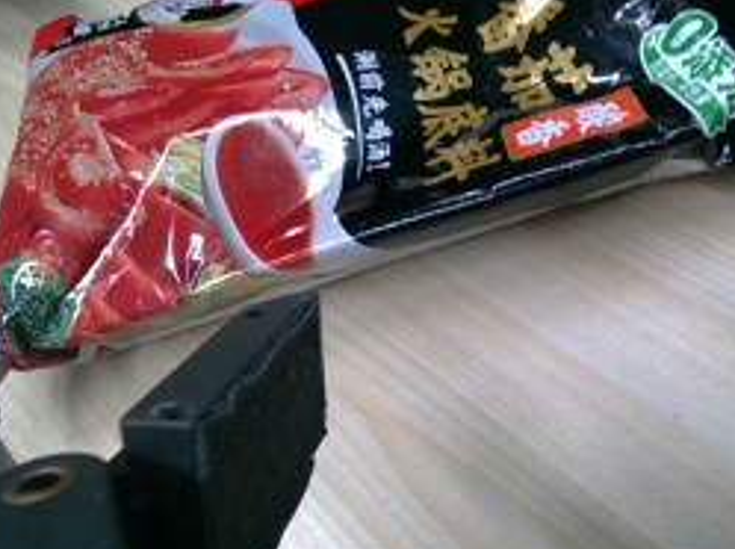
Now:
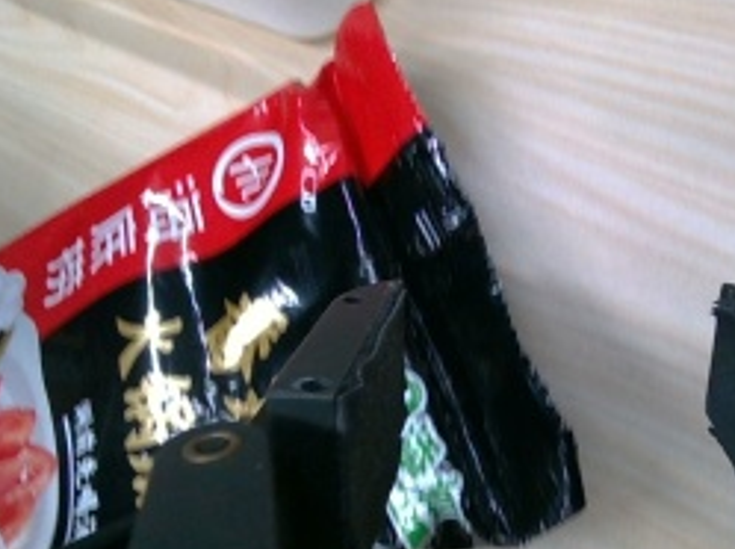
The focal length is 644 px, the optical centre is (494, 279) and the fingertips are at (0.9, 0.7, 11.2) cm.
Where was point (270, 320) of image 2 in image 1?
[543, 6]
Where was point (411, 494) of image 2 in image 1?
[709, 85]
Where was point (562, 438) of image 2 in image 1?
out of view
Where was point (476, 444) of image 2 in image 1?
out of view
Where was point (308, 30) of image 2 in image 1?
out of view
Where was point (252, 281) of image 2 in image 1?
out of view
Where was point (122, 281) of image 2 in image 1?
out of view
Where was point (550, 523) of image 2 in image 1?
out of view
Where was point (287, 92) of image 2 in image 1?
out of view
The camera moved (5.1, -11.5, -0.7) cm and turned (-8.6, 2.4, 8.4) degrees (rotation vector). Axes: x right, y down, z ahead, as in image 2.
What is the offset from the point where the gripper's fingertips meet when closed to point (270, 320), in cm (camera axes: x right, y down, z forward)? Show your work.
Same point in image 1: (543, 6)
Lens distortion: small
With the camera's turn undone = (543, 6) rotated by (8.6, -2.4, -8.4) degrees = (468, -119)
Shift in y = -119 − 320 = -439 px
Pixels from centre = -119 − 279 = -398 px
Depth = (focal length × move down − pixels from centre × move ahead) ÷ shift = (644 × (-11.5) − (-398) × (-0.7)) ÷ (-439) = (-7406 − 278.6) ÷ (-439) = -7684.6 ÷ (-439) = 17.5 cm
Right of the camera = (x − centre x) × depth ÷ focal length = (270 − 494) × 17.5 ÷ 644 = -6.1 cm
Down from the camera = (y − centre y) × depth ÷ focal length = (320 − 279) × 17.5 ÷ 644 = 1.1 cm
From the fingertips = (right, down, depth) − fingertips = (-6.1, 1.1, 17.5) − (0.9, 0.7, 11.2) = (-7.0, 0.4, 6.3) cm
Is that point where the fingertips would close? no
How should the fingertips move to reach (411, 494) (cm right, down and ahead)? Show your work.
Same point in image 1: (709, 85)
Lens distortion: small
With the camera's turn undone = (709, 85) rotated by (8.6, -2.4, -8.4) degrees = (653, -52)
Shift in y = -52 − 494 = -546 px
Pixels from centre = -52 − 279 = -331 px
Depth = (focal length × move down − pixels from centre × move ahead) ÷ shift = (644 × (-11.5) − (-331) × (-0.7)) ÷ (-546) = (-7406 − 231.7) ÷ (-546) = -7637.7 ÷ (-546) = 14.0 cm
Right of the camera = (x − centre x) × depth ÷ focal length = (411 − 494) × 14.0 ÷ 644 = -1.8 cm
Down from the camera = (y − centre y) × depth ÷ focal length = (494 − 279) × 14.0 ÷ 644 = 4.7 cm
From the fingertips = (right, down, depth) − fingertips = (-1.8, 4.7, 14.0) − (0.9, 0.7, 11.2) = (-2.7, 4.0, 2.8) cm
Is that point where the fingertips would close? no
